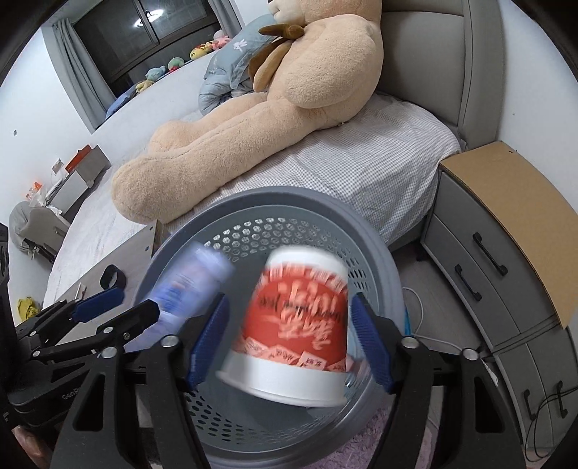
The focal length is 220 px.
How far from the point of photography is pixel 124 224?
591mm

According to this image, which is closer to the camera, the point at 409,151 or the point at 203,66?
the point at 409,151

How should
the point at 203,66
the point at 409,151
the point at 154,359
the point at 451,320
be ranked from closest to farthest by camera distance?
the point at 154,359 < the point at 409,151 < the point at 451,320 < the point at 203,66

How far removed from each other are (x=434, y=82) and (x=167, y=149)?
827 millimetres

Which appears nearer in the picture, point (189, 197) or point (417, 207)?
point (189, 197)

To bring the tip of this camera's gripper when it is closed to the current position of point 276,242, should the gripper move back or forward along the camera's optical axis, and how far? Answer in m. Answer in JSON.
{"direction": "forward", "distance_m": 0.152}

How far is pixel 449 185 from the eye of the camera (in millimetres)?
424

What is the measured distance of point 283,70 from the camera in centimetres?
48.1

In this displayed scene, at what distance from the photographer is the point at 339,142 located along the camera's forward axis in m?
0.49

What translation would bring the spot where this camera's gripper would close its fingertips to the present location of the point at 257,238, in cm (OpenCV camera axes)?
(-4.2, -4.7, 15.1)

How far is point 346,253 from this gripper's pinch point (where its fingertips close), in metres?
0.10

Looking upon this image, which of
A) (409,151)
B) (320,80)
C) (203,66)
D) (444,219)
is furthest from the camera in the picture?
(203,66)

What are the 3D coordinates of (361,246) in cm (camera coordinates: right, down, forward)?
(5.5, 0.0, 16.5)

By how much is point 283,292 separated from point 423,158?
50.0cm

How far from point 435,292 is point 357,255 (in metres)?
0.66

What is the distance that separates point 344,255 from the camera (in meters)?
0.21

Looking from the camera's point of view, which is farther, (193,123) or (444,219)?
(193,123)

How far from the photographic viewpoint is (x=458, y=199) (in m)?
0.41

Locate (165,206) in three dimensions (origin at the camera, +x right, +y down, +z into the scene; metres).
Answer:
(-0.266, -0.086, 0.418)

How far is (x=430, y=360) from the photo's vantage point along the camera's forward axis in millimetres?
61

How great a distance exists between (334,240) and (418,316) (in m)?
0.60

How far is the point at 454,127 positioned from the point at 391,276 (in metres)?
0.64

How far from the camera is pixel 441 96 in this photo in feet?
1.37

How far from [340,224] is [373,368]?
129 mm

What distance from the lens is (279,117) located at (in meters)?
0.45

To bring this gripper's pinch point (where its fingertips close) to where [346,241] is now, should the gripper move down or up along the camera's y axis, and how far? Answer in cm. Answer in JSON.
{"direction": "up", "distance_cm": 4.1}

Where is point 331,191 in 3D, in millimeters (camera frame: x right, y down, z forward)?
(82, -110, 431)
